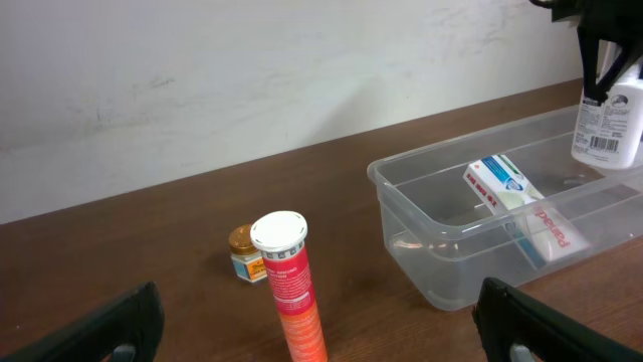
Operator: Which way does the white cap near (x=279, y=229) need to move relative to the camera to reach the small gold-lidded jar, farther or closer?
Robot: farther
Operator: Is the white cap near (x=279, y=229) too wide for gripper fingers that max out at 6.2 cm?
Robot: no
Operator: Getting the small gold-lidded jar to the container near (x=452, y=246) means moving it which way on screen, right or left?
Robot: right
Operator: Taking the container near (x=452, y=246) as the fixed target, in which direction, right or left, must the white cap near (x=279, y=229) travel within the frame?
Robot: right
